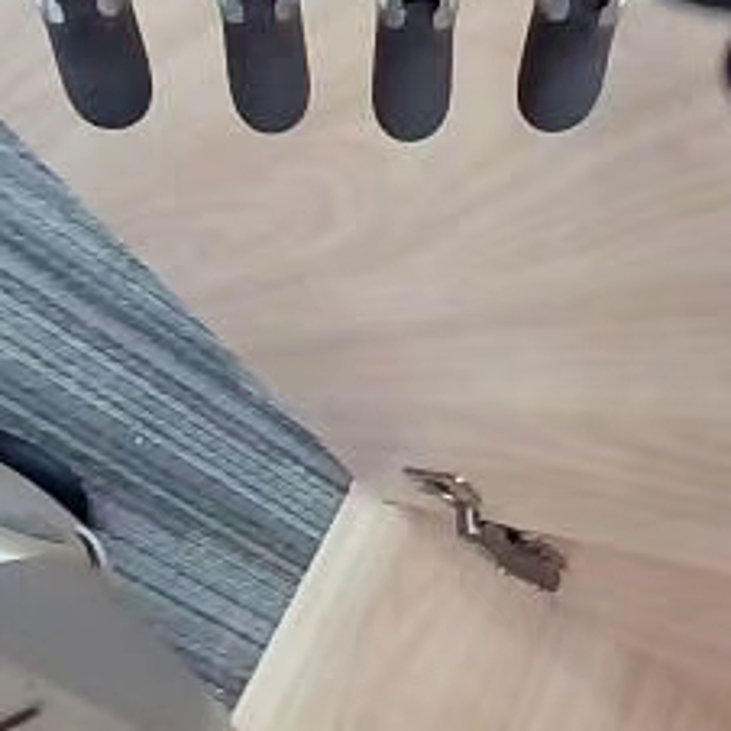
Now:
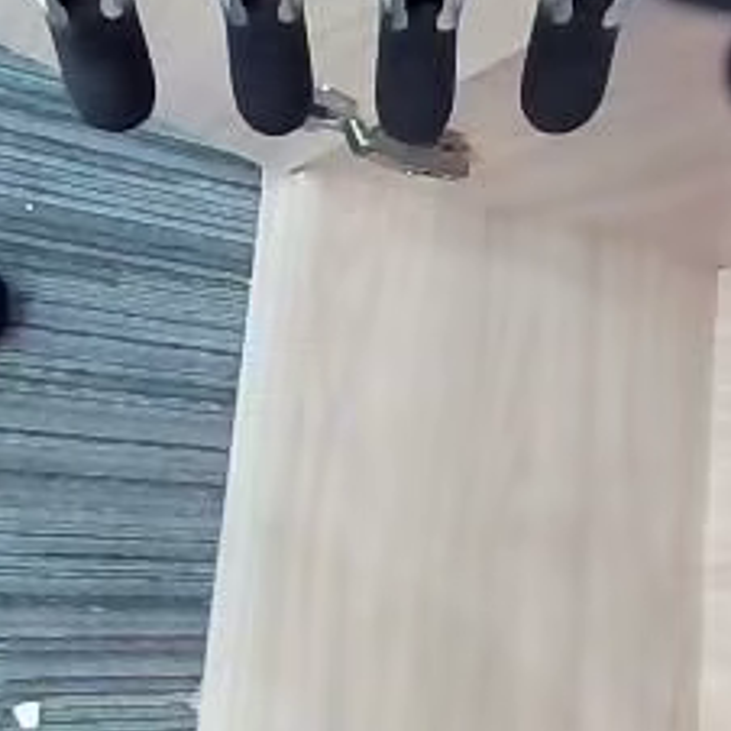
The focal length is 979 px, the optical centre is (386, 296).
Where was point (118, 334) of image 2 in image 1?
[162, 588]
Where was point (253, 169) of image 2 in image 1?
[346, 475]
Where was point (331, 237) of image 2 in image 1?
[399, 578]
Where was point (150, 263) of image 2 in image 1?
[221, 529]
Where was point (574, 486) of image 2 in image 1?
out of view
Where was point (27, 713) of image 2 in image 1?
out of view
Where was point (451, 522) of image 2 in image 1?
out of view
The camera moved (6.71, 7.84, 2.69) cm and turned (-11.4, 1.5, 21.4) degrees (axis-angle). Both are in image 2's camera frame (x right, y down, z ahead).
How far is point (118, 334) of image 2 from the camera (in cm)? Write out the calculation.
In image 1: (162, 588)
Lens distortion: small
Without the rotation = (162, 588) rotated by (11.4, -1.5, -21.4) degrees = (228, 453)
Parallax in y = 453 − 334 = 119 px
Pixels from centre = 453 − 296 = 157 px
Depth = (focal length × move down − pixels from centre × move ahead) / parallax = (979 × 7.84 − 157 × 2.69) / 119 = (7675.36 − 422.33) / 119 = 7253.03 / 119 = 60.9 cm
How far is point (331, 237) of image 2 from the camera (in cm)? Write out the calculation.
In image 1: (399, 578)
Lens distortion: small
Without the rotation = (399, 578) rotated by (11.4, -1.5, -21.4) degrees = (437, 362)
Parallax in y = 362 − 237 = 125 px
Pixels from centre = 362 − 296 = 66 px
Depth = (focal length × move down − pixels from centre × move ahead) / parallax = (979 × 7.84 − 66 × 2.69) / 125 = (7675.36 − 177.54) / 125 = 7497.82 / 125 = 60.0 cm
